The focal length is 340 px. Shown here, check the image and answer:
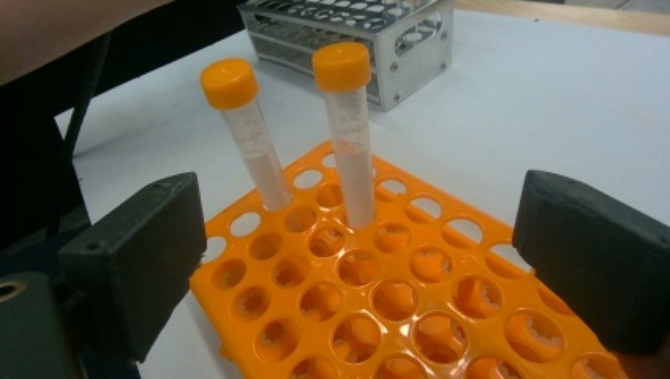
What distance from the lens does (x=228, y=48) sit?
0.526 metres

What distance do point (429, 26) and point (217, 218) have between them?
254mm

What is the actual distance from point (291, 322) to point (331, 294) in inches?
0.81

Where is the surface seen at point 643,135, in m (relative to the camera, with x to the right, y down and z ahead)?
(0.216, -0.038, 0.238)

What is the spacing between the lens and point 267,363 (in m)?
0.130

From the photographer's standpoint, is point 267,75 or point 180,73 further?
point 180,73

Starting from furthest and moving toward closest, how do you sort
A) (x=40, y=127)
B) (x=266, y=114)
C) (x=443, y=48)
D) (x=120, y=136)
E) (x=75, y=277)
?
1. (x=40, y=127)
2. (x=120, y=136)
3. (x=266, y=114)
4. (x=443, y=48)
5. (x=75, y=277)

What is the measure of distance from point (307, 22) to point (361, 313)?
0.289 m

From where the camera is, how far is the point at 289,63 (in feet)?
1.360

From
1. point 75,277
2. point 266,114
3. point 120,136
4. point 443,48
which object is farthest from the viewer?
point 120,136

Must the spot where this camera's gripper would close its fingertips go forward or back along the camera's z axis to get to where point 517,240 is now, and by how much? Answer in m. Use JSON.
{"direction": "back", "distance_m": 0.023}

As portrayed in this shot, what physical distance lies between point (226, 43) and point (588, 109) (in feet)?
1.611

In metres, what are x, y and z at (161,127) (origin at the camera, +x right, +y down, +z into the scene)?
(-0.197, -0.071, 0.390)

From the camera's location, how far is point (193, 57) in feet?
1.733

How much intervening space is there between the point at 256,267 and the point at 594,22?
48.1 centimetres

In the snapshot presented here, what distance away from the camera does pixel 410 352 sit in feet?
0.408

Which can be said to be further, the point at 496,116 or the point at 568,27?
the point at 568,27

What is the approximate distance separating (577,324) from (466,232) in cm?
5.8

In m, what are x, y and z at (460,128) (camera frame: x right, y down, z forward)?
(0.105, -0.050, 0.284)

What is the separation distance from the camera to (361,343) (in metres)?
0.137

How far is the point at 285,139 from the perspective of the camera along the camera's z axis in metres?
0.325

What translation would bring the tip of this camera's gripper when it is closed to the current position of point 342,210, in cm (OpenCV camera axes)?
(-0.5, 0.5, 6.7)

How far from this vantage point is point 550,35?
36.2 cm

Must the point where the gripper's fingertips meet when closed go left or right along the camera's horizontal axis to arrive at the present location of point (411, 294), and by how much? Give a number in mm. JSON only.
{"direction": "right", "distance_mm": 24}

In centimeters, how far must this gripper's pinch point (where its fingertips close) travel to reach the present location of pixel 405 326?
5.3

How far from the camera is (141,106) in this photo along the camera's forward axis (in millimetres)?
440

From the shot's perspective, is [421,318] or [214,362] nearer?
[421,318]
